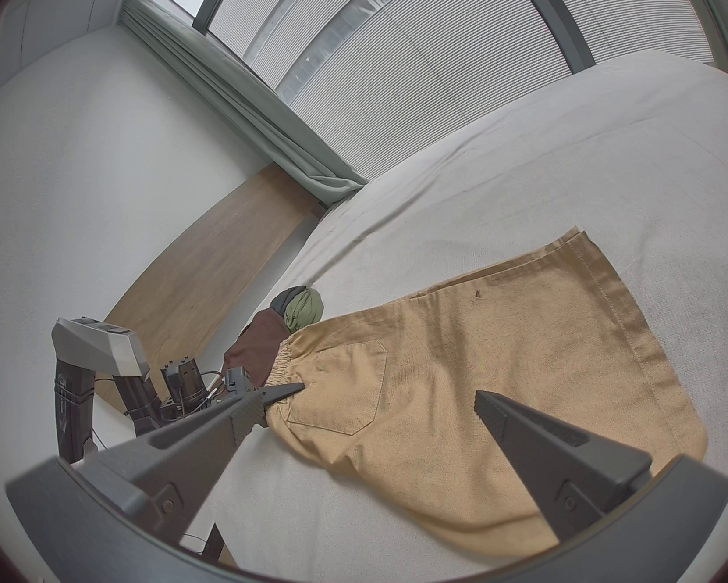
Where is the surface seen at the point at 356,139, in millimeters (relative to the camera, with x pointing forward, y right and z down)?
(1085, -45, -822)

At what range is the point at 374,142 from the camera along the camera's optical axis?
107.1 cm

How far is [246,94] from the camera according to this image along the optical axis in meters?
0.90

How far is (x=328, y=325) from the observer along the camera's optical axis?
1.161ft

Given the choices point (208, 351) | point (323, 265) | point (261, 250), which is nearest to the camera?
point (323, 265)

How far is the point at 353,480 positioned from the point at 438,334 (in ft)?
0.61

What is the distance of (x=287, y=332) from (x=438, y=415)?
426mm

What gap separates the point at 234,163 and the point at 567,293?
151.0 cm

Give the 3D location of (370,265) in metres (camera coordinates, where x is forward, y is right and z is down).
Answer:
(0.499, 0.014, -0.058)

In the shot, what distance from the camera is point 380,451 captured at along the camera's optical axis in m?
0.18

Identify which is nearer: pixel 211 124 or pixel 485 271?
pixel 485 271

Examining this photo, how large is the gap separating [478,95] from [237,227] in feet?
4.31

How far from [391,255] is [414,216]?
0.429 feet

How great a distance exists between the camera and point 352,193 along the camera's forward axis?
4.087 feet

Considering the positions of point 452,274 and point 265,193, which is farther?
point 265,193

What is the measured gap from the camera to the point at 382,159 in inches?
44.53

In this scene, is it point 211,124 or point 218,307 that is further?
point 211,124

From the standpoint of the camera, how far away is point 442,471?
14.1cm

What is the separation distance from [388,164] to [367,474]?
130.3 cm

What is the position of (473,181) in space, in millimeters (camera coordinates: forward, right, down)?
(430, 236, -236)

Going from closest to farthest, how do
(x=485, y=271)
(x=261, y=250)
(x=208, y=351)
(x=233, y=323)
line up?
(x=485, y=271)
(x=208, y=351)
(x=233, y=323)
(x=261, y=250)

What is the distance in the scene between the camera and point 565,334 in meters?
0.15

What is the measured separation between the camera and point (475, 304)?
22.9 cm
